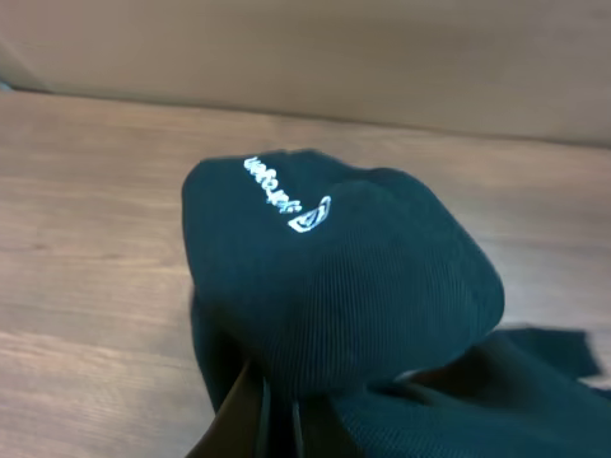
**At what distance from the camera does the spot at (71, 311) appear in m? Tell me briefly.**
From the lens, the spot at (71, 311) is about 0.524 metres away.

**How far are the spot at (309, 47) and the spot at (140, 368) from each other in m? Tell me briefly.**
The distance separating the spot at (309, 47) and the spot at (140, 368) is roughly 0.441 metres.

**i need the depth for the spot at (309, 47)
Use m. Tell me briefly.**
The z-distance from the camera to the spot at (309, 47) is 0.489 metres.

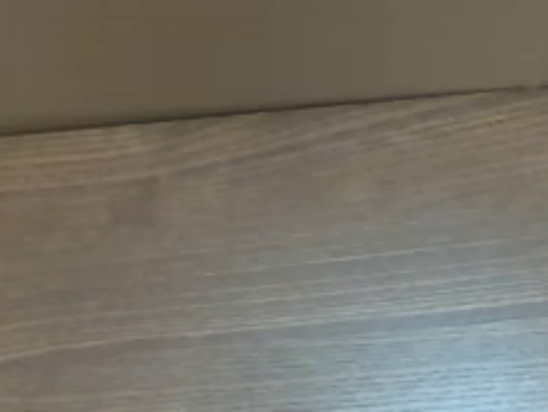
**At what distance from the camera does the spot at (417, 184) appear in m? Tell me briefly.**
From the lens, the spot at (417, 184) is about 0.557 metres away.

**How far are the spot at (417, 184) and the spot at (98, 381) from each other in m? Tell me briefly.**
The distance separating the spot at (417, 184) and the spot at (98, 381) is roughly 0.255 metres.

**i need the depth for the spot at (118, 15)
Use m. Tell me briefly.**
The z-distance from the camera to the spot at (118, 15) is 0.463 metres.

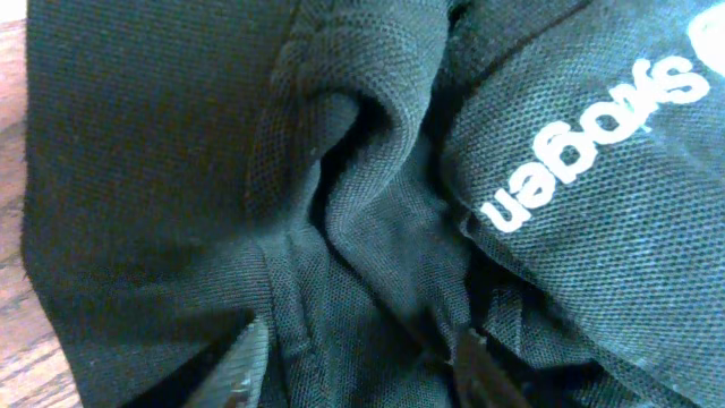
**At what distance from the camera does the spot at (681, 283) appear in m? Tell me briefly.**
From the lens, the spot at (681, 283) is about 0.063 metres away.

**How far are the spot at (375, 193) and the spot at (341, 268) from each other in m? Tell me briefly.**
The distance separating the spot at (375, 193) and the spot at (341, 268) is roughly 0.026 metres.

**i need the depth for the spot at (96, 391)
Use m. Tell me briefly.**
The z-distance from the camera to the spot at (96, 391) is 0.097 metres.

